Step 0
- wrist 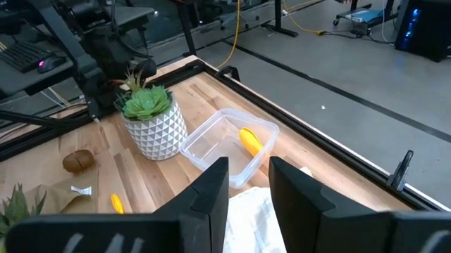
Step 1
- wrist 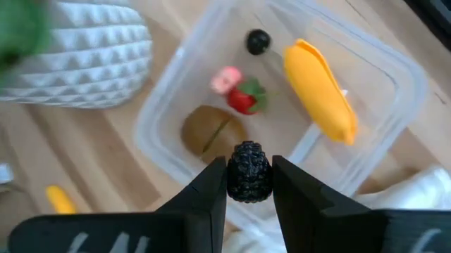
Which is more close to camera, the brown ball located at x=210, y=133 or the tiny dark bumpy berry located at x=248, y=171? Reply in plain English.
That's the tiny dark bumpy berry.
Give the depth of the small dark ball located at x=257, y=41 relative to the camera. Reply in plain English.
The camera is 21.4 centimeters from the small dark ball located at x=257, y=41.
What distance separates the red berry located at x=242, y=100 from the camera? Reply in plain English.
It's roughly 20.9 centimeters from the lens.
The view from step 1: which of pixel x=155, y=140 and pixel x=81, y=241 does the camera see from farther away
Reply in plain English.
Probably pixel x=155, y=140.
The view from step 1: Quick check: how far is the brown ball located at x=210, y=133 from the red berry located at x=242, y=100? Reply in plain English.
Just about 4.2 centimeters.
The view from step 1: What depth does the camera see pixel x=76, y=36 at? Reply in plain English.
15.2 centimeters.
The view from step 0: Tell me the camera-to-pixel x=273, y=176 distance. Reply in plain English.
It's about 9.7 centimeters away.
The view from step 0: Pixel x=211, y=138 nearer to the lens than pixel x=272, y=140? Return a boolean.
false
